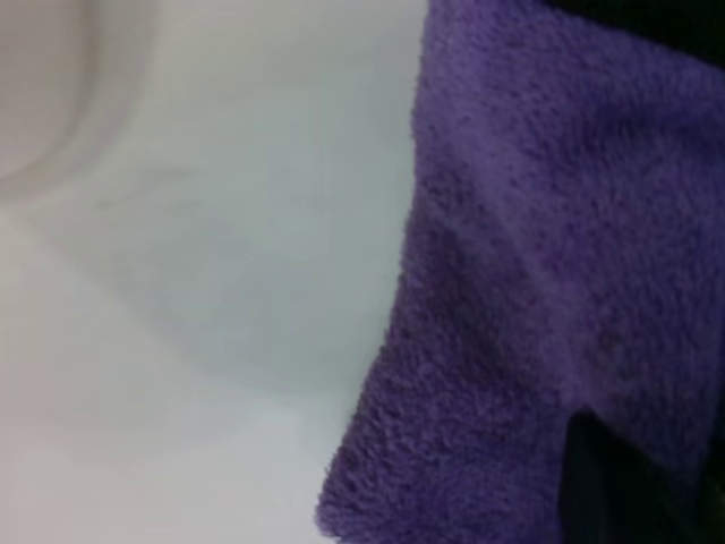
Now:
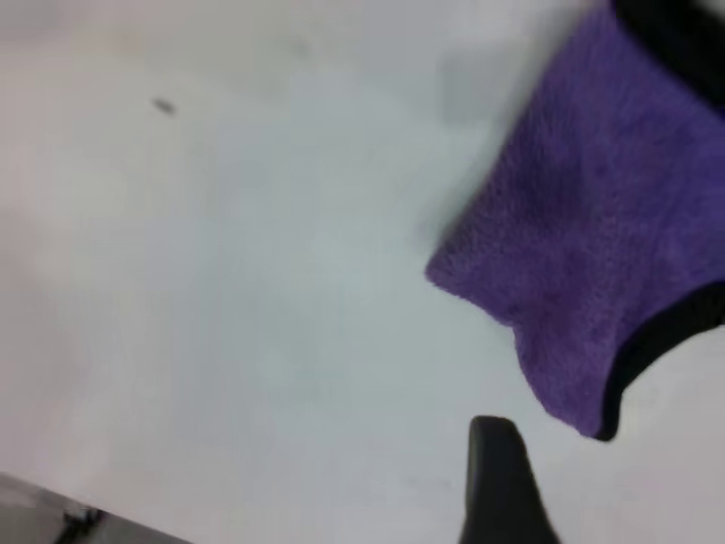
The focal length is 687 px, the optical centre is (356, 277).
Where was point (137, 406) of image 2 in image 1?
out of view
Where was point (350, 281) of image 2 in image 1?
out of view
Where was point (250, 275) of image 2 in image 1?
out of view
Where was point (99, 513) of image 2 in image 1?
out of view
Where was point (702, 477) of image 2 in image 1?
out of view
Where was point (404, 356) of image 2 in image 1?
out of view
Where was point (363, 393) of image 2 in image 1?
out of view
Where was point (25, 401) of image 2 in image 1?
out of view
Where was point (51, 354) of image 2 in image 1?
out of view
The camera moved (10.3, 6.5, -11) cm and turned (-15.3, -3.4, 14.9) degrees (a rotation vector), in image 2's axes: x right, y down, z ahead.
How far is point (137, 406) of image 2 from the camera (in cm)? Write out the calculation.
In image 1: out of view, so can't triangulate
Depth by eye ~ 33.4 cm
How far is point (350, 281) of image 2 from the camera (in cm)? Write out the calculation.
In image 1: out of view, so can't triangulate
Depth by eye ~ 27.1 cm
